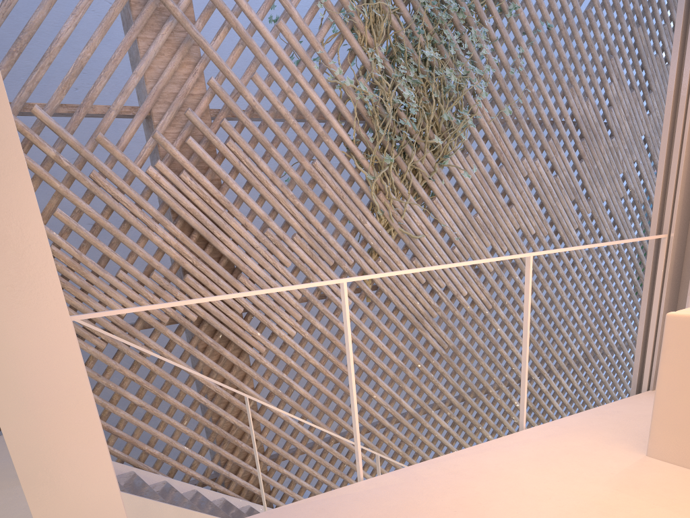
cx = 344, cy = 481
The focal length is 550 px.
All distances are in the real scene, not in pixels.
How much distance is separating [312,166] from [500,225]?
4.37ft

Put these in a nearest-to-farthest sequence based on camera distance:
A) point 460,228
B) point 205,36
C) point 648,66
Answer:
point 460,228, point 205,36, point 648,66

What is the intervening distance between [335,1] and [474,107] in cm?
160

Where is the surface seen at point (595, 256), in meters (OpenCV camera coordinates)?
(1.76, -1.58, 3.89)

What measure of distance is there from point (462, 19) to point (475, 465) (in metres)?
2.64

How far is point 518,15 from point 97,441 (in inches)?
131

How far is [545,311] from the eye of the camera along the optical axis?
12.6 ft

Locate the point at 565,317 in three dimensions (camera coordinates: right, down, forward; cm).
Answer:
(155, -115, 389)

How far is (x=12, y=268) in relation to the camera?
851mm

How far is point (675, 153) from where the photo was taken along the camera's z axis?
1611 millimetres

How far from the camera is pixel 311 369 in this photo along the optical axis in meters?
4.45

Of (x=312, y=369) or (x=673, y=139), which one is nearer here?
(x=673, y=139)

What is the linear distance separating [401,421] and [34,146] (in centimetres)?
262

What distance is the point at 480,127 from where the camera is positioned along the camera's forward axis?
120 inches

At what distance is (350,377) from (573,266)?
3.26 metres

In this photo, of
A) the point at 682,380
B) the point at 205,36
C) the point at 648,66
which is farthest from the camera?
the point at 648,66

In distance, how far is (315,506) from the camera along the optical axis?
1.31 metres

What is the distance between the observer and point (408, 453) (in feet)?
11.3

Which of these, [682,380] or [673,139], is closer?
[682,380]

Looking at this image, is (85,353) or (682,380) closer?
(682,380)

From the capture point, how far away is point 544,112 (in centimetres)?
322

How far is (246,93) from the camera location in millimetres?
2259

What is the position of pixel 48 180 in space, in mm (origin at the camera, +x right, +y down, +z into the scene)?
(-1051, -1067, 1963)
